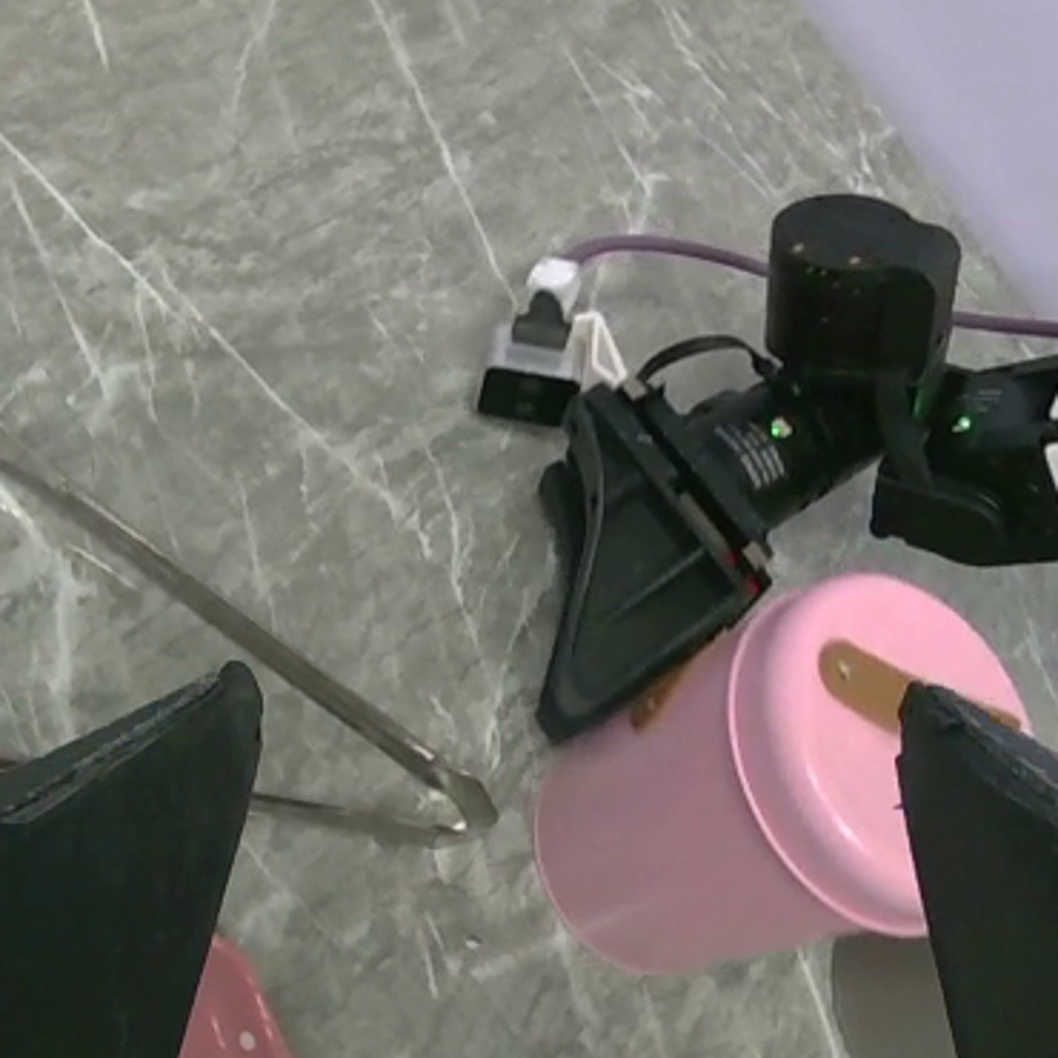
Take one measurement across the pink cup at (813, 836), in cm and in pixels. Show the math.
Physical size ~ 9.6 cm
Edge pixels: (692, 665), (883, 933)
Size in the image = sqrt((883 - 692)**2 + (933 - 665)**2) = 329 px
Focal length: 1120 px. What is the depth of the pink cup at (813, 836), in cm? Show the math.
Distance from the camera = focal length * physical size / size in the image = 1120 * 9.6 / 329 = 32.7 cm
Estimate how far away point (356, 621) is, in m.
0.433
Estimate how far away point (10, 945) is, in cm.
9.1
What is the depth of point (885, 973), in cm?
45.6
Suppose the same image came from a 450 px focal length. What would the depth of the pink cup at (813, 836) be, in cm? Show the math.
Distance from the camera = focal length * physical size / size in the image = 450 * 9.6 / 329 = 13.1 cm
